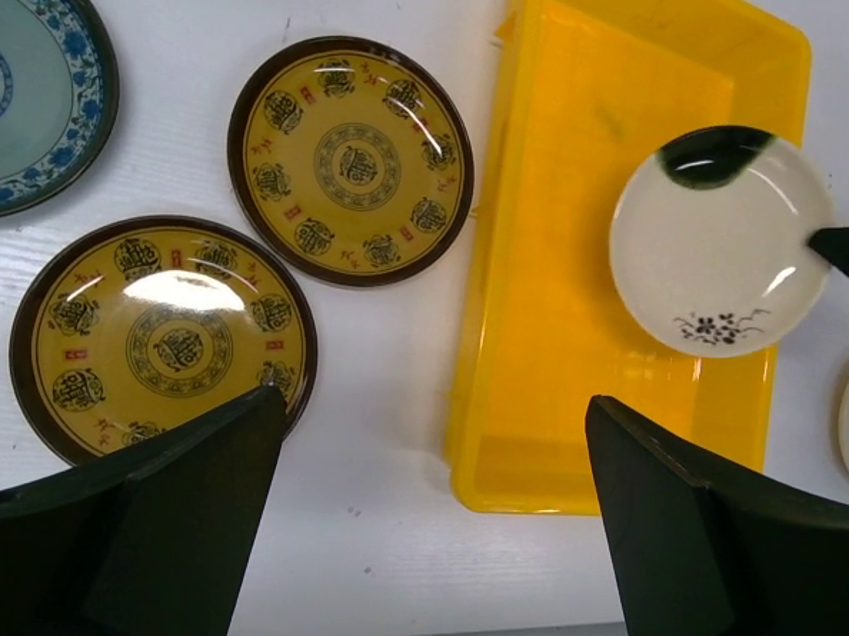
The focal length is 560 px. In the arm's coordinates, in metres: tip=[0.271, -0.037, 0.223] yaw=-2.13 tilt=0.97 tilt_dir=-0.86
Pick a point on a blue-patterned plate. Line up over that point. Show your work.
Blue-patterned plate: pixel (56, 55)
Going straight down, the gripper lands at: (311, 374)
Offset right in the picture ≈ -0.132 m
Offset up in the picture ≈ 0.168 m
Picture right, in the arm's axes = (cos(yaw), sin(yaw)) = (cos(-2.13), sin(-2.13)) = (-0.531, -0.848)
Picture up, in the arm's axes = (-sin(yaw), cos(yaw)) = (0.848, -0.531)
Move = offset right × picture right + offset up × picture up = -0.132 × (-0.531, -0.848) + 0.168 × (0.848, -0.531) = (0.213, 0.023) m
Goal = tip + move = (0.271, -0.037) + (0.213, 0.023) = (0.484, -0.014) m
Length of the move = √(0.213² + 0.023²) = 0.214 m
Lined up already (within 0.02 m)? 0.214 ≥ 0.02, so no
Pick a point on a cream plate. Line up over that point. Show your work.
Cream plate: pixel (713, 263)
Going straight down, the gripper lands at: (311, 374)
Offset right in the picture ≈ 0.257 m
Offset up in the picture ≈ 0.075 m
Picture right, in the arm's axes = (cos(yaw), sin(yaw)) = (cos(-2.13), sin(-2.13)) = (-0.531, -0.848)
Picture up, in the arm's axes = (-sin(yaw), cos(yaw)) = (0.848, -0.531)
Move = offset right × picture right + offset up × picture up = 0.257 × (-0.531, -0.848) + 0.075 × (0.848, -0.531) = (-0.073, -0.258) m
Goal = tip + move = (0.271, -0.037) + (-0.073, -0.258) = (0.198, -0.295) m
Length of the move = √((-0.073)² + (-0.258)²) = 0.268 m
Lined up already (within 0.02 m)? 0.268 ≥ 0.02, so no
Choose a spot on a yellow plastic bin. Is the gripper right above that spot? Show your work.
Yellow plastic bin: pixel (612, 73)
Going straight down, the gripper lands at: (311, 374)
Offset right in the picture ≈ 0.223 m
Offset up in the picture ≈ 0.228 m
Picture right, in the arm's axes = (cos(yaw), sin(yaw)) = (cos(-2.13), sin(-2.13)) = (-0.531, -0.848)
Picture up, in the arm's axes = (-sin(yaw), cos(yaw)) = (0.848, -0.531)
Move = offset right × picture right + offset up × picture up = 0.223 × (-0.531, -0.848) + 0.228 × (0.848, -0.531) = (0.075, -0.310) m
Goal = tip + move = (0.271, -0.037) + (0.075, -0.310) = (0.346, -0.347) m
Length of the move = √(0.075² + (-0.310)²) = 0.319 m
Lined up (within 0.02 m)? 0.319 ≥ 0.02, so no
